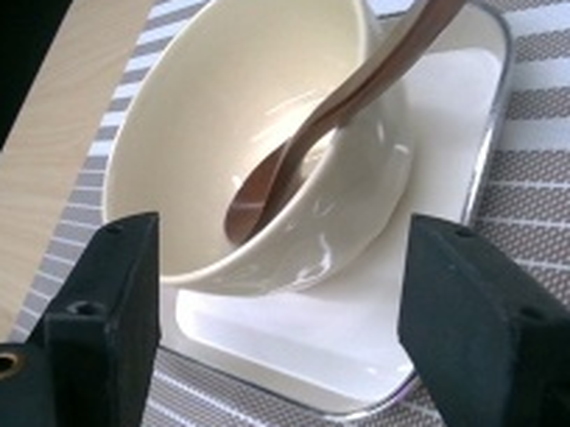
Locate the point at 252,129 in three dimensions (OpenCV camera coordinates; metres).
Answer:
(-0.014, -0.036, 0.262)

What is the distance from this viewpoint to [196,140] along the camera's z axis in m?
0.258

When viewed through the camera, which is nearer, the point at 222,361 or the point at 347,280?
the point at 347,280

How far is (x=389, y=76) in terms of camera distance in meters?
0.133

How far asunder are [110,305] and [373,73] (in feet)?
0.274

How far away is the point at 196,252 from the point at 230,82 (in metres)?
0.073

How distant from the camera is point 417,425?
19.1 cm

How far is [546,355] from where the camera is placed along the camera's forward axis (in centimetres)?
7.3

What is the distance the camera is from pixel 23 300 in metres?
0.399

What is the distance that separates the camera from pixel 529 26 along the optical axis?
0.738ft

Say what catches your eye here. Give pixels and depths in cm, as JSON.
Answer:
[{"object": "cream bowl", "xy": [247, 115], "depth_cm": 26.0}, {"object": "white square plate", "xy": [331, 341], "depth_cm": 22.1}, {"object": "brown wooden spoon", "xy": [386, 62], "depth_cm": 12.8}]

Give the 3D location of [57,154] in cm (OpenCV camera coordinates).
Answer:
(-17.9, -4.6, 46.0)

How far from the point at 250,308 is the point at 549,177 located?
0.403ft

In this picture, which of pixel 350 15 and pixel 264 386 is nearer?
pixel 350 15

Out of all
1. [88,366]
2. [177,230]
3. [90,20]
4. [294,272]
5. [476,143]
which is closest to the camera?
[88,366]

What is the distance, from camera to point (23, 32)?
1.133 m

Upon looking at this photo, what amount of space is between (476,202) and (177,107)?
0.125 meters

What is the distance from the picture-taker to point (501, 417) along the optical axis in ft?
0.249
